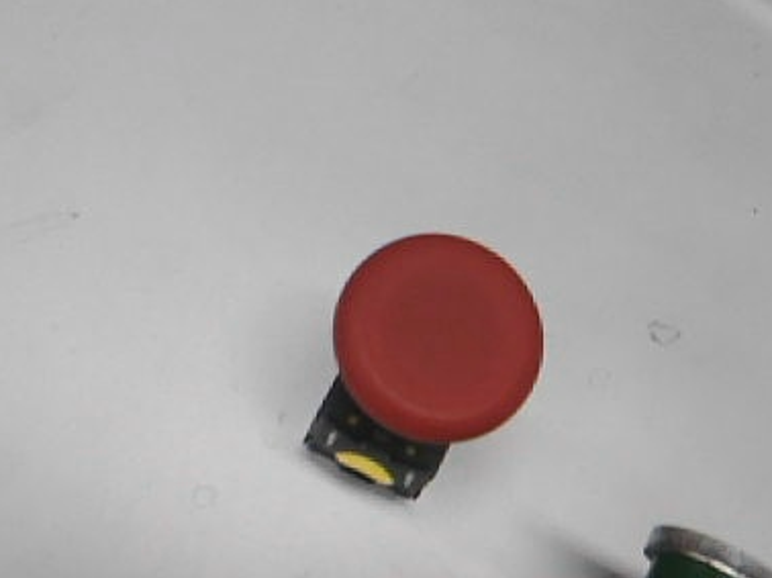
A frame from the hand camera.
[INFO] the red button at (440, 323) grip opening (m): 0.038
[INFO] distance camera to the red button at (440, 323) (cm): 18.1
